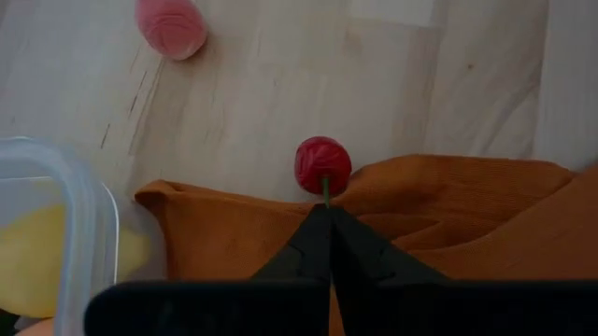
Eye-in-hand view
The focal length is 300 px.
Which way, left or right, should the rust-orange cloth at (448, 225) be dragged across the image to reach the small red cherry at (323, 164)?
left
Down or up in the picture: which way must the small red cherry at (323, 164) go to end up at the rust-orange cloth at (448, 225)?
down
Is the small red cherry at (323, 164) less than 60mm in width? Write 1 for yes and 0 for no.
1
